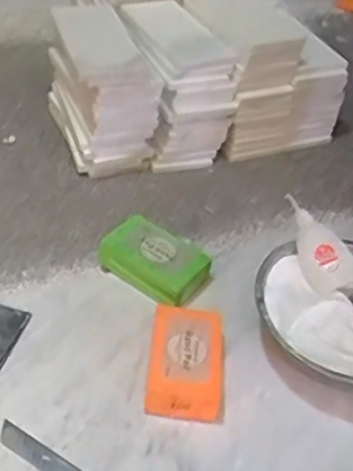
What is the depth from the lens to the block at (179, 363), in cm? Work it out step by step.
Edges: (184, 307), (184, 419)
Physical span across the view ≈ 9.5 cm
Apparent span = 419 − 307 = 112 px
Focal length ≈ 670 px
Distance from the camera = focal length × physical span ÷ apparent span = 670 × 9.5 ÷ 112 = 56.8 cm
